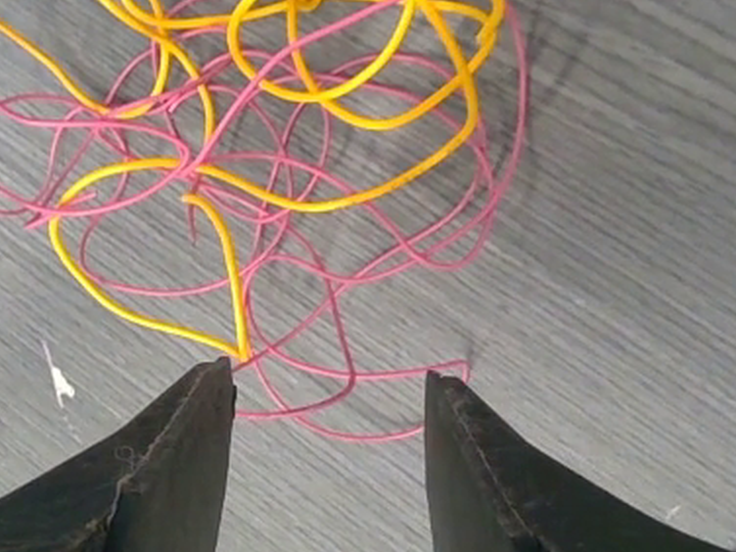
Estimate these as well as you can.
Guess how far pixel <492, 284> is from the lens.

Approximately 193 mm.

Note to self: check how much farther pixel <40, 322> is from the camera than pixel <365, 412>.

Approximately 42 mm.

Tell me the distance between the camera and pixel <496, 261>.

Approximately 191 mm.

